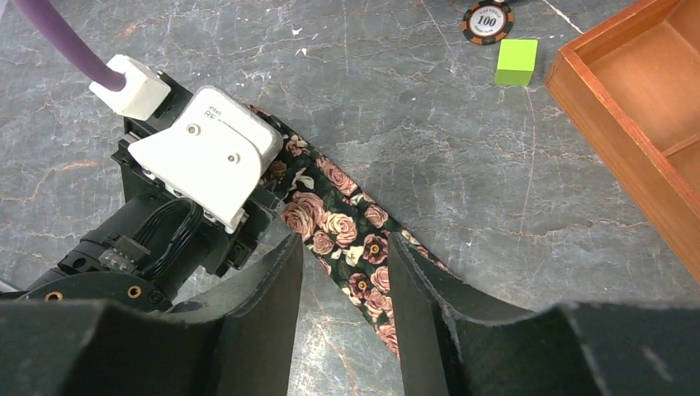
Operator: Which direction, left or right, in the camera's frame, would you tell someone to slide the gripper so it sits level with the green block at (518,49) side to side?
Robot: right
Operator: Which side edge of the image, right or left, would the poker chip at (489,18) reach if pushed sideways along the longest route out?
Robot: left
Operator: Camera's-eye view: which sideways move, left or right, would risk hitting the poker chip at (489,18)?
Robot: right
